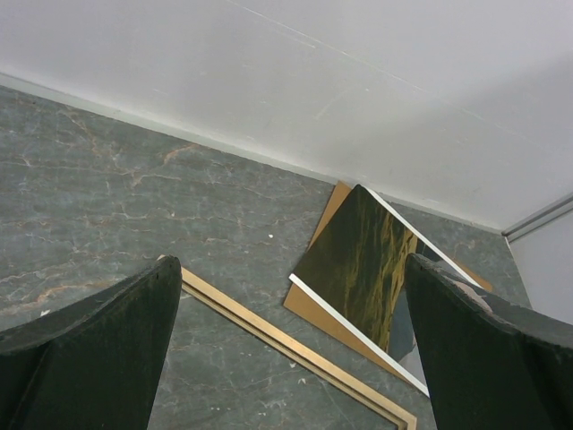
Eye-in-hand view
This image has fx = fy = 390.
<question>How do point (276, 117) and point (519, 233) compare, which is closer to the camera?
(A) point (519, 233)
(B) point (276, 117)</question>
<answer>(B) point (276, 117)</answer>
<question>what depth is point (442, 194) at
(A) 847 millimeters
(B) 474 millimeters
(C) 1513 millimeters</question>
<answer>(A) 847 millimeters</answer>
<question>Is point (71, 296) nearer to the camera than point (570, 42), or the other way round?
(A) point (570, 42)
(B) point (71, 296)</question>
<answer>(B) point (71, 296)</answer>
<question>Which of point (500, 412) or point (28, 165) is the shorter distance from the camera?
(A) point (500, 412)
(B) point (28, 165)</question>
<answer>(A) point (500, 412)</answer>
